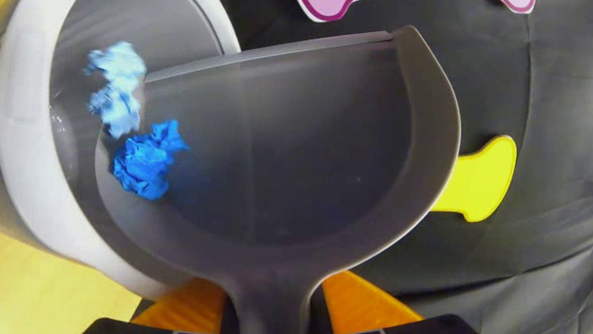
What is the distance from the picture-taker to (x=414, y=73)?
0.512ft

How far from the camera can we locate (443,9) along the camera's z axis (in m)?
0.256

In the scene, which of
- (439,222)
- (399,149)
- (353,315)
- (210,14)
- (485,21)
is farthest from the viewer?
(439,222)

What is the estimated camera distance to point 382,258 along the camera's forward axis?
52.1cm

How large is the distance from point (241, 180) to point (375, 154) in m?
0.080

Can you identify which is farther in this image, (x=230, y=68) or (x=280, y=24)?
(x=280, y=24)

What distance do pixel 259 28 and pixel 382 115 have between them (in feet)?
0.813

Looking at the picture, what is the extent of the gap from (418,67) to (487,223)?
42.6 centimetres

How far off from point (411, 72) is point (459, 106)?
22.2 cm

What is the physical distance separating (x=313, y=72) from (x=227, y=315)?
0.156 m

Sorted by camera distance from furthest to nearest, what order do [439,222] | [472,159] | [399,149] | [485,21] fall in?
[439,222] → [472,159] → [485,21] → [399,149]

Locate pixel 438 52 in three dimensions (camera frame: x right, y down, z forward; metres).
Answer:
(0.177, -0.150, 0.292)

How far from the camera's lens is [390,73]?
0.528 feet

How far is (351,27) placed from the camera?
0.976ft

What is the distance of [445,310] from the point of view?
1.829 feet

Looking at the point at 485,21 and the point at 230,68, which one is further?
the point at 485,21

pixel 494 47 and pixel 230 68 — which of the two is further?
pixel 494 47

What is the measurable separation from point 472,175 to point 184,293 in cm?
41.2

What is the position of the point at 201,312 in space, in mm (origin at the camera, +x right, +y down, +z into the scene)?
(-35, 66, 95)

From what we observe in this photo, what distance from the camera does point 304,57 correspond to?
0.170 metres

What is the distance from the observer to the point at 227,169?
0.560 feet

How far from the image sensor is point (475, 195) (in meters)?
0.393

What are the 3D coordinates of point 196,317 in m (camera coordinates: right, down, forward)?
(-0.036, 0.067, 0.091)
